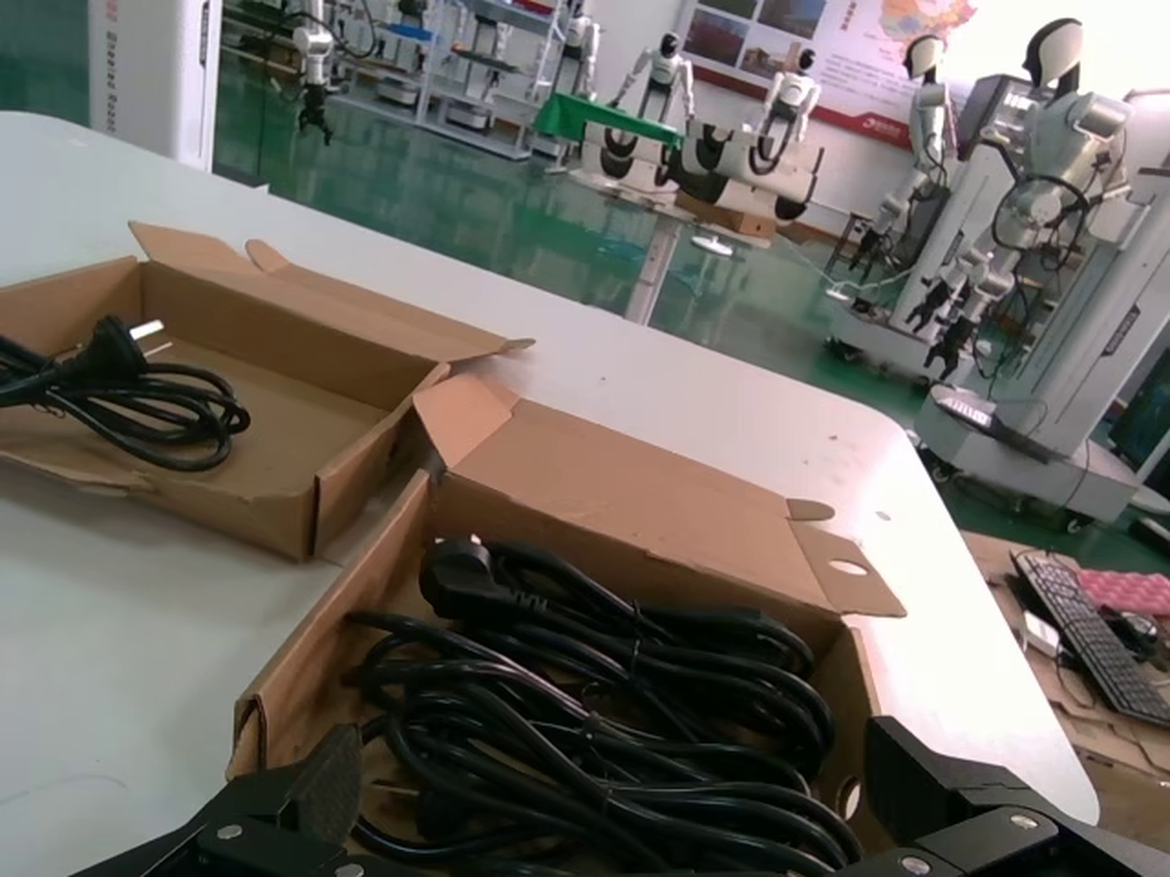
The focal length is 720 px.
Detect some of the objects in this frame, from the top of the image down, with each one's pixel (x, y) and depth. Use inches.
humanoid robot: [481, 37], 164.8 in
humanoid robot: [315, 42], 83.5 in
humanoid robot: [670, 70], 152.9 in
humanoid robot: [576, 70], 163.4 in
humanoid robot: [792, 97], 149.2 in
metal shelf rack: [509, 114], 170.5 in
green cloth: [563, 116], 151.5 in
humanoid robot: [929, 117], 94.1 in
humanoid robot: [1070, 137], 70.2 in
cardboard box: [748, 225], 63.5 in
cardboard box: [326, 371], 20.0 in
black power cable: [165, 415], 16.5 in
cardboard box: [648, 523], 16.5 in
black computer keyboard: [1116, 673], 39.5 in
black power cable: [563, 715], 11.0 in
cardboard box: [1127, 762], 34.6 in

